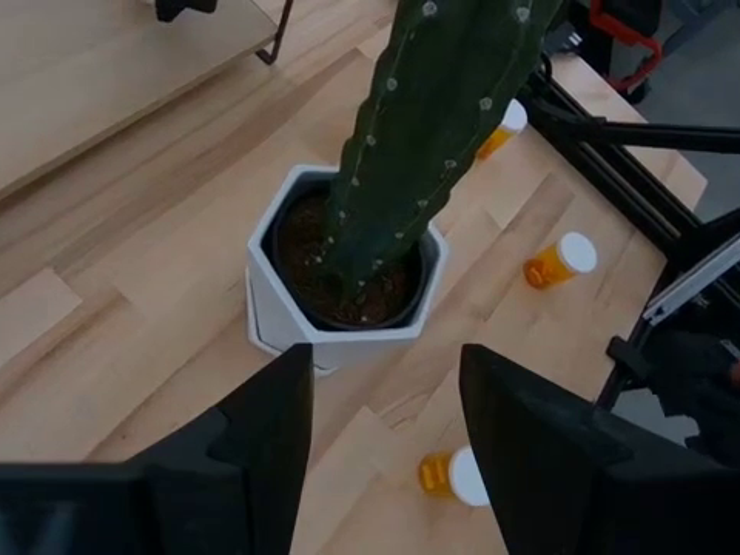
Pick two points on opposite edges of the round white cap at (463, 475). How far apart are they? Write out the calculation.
Physical size ~ 4.2 cm
Opposite edges: (456, 451), (473, 504)
Size in the image = sqrt((473 - 456)**2 + (504 - 451)**2) = 56 px
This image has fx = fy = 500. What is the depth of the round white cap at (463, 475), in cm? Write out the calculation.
Distance = focal length * physical size / size in the image = 500 * 4.2 / 56 = 37.5 cm
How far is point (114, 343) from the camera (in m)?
0.405
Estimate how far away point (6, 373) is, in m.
0.373
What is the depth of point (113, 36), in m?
0.446
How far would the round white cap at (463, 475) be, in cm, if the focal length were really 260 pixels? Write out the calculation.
Distance = focal length * physical size / size in the image = 260 * 4.2 / 56 = 19.5 cm
